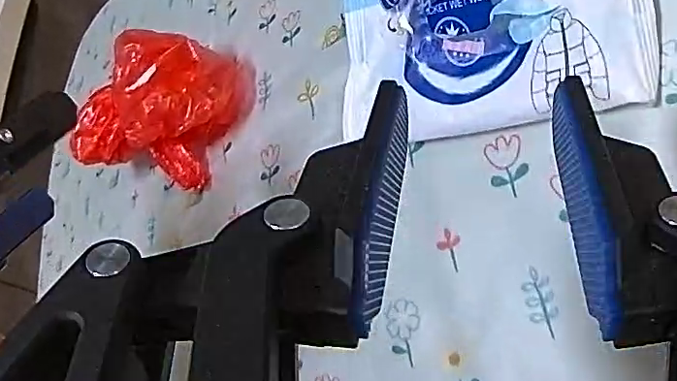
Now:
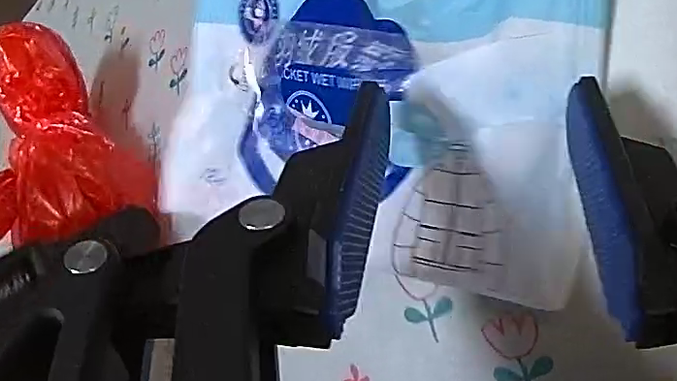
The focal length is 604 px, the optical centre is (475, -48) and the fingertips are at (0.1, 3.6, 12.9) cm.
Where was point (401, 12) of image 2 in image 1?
out of view
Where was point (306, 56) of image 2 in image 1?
out of view
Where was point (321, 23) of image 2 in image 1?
out of view
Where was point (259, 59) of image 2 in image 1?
[405, 17]
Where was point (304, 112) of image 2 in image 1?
[448, 33]
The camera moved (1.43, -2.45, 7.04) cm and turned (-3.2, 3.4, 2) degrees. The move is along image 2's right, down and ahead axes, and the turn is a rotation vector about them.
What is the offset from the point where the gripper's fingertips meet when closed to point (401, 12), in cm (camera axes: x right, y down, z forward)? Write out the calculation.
In image 1: out of view, so can't triangulate
Depth ≈ 16.7 cm
Right of the camera = (x - centre x) * depth / focal length = (401 - 475) * 16.7 / 604 = -2.0 cm
Down from the camera = (y - centre y) * depth / focal length = (12 - (-48)) * 16.7 / 604 = 1.7 cm
From the fingertips = (right, down, depth) - fingertips = (-2.0, 1.7, 16.7) - (0.1, 3.6, 12.9) = (-2.1, -1.9, 3.8) cm
Between the fingers? no
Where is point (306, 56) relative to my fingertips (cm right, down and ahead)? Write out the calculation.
In image 1: out of view, so can't triangulate
Depth ≈ 15.8 cm
Right of the camera ≈ -4.6 cm
Down from the camera ≈ 2.8 cm
From the fingertips = (right, down, depth) - fingertips = (-4.6, 2.8, 15.8) - (0.1, 3.6, 12.9) = (-4.7, -0.8, 2.9) cm
Between the fingers? no
